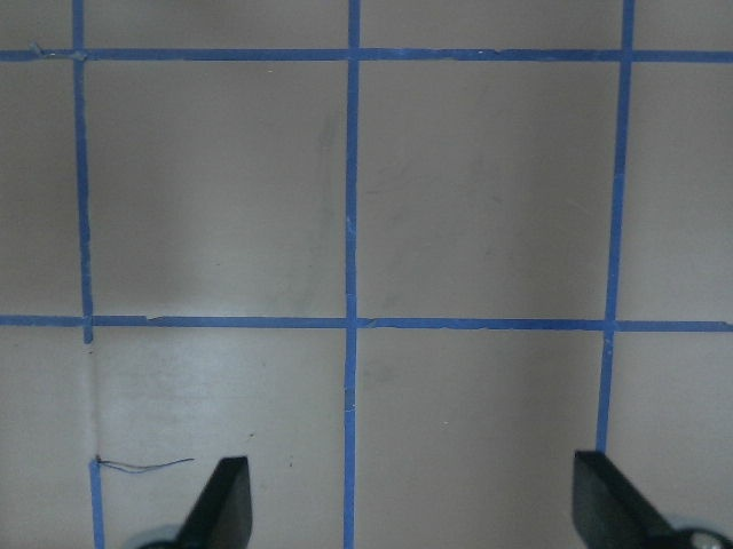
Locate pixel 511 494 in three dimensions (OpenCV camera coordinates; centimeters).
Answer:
(13.7, 21.3, 51.3)

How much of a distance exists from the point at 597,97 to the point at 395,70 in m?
0.18

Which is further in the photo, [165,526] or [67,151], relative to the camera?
[165,526]

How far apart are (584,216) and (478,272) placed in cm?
10.7

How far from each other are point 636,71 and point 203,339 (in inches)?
18.00

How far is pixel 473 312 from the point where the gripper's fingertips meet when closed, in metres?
0.34

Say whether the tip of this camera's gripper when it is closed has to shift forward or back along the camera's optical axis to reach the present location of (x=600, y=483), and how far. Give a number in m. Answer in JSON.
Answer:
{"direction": "back", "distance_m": 0.033}

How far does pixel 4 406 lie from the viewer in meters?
0.51

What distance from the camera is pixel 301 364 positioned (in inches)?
19.71

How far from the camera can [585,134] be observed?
0.47 meters

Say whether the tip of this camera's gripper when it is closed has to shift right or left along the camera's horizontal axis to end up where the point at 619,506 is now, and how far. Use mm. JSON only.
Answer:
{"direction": "right", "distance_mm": 44}

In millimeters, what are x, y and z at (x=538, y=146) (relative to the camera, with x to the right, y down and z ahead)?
(151, -114, 473)

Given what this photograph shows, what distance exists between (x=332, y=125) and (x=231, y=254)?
14.9cm

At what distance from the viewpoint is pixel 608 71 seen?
1.524ft

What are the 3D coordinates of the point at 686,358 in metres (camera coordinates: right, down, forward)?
(0.296, 0.078, 0.495)

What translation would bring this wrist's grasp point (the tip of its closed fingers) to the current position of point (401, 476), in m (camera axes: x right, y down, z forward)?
(0.020, 0.137, 0.352)

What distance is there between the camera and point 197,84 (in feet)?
1.54

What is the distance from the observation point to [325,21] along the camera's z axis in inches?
18.23

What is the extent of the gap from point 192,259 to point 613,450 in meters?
0.43

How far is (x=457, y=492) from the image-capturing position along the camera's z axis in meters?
0.51

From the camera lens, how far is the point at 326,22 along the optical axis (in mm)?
463

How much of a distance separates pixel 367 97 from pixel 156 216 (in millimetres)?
219

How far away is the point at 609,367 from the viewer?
49.7 centimetres

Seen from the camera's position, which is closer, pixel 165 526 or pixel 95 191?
pixel 95 191

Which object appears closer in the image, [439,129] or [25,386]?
[439,129]
